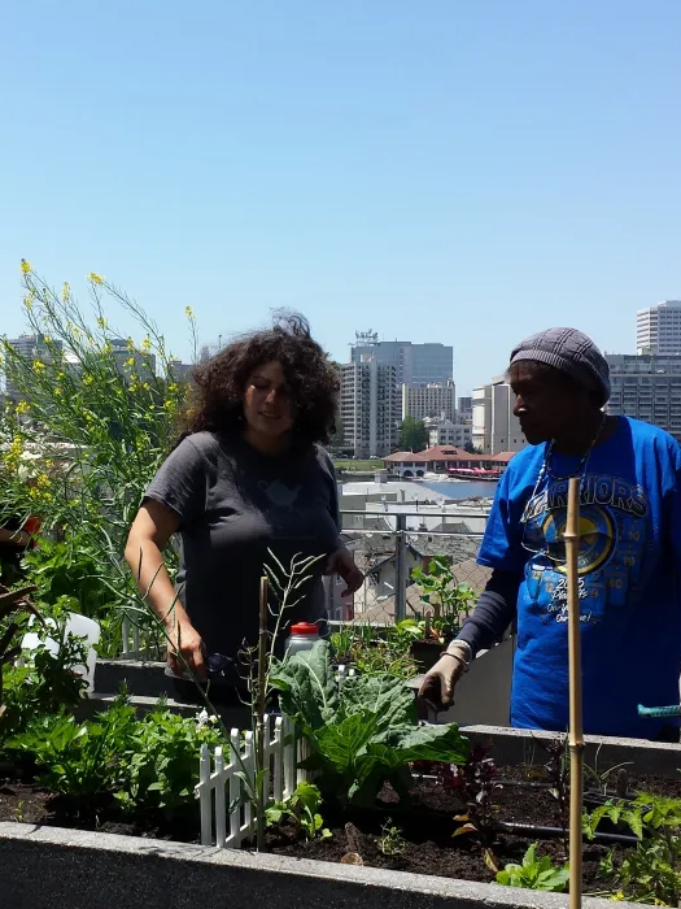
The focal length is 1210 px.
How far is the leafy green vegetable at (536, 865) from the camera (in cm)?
207.2
